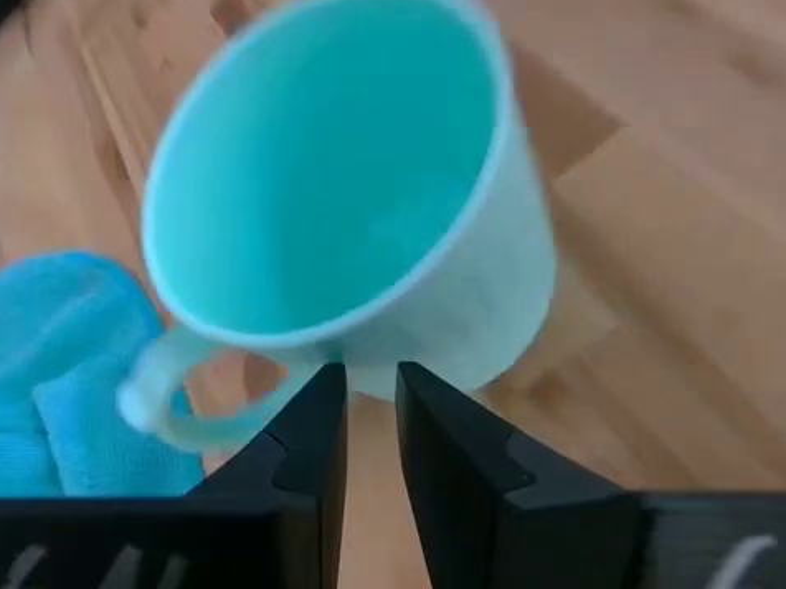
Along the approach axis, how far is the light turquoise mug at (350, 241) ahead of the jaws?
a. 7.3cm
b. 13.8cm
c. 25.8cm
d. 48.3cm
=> a.
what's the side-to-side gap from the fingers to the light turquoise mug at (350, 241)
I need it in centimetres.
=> Left 0.2cm
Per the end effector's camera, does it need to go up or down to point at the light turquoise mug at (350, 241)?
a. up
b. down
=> a.
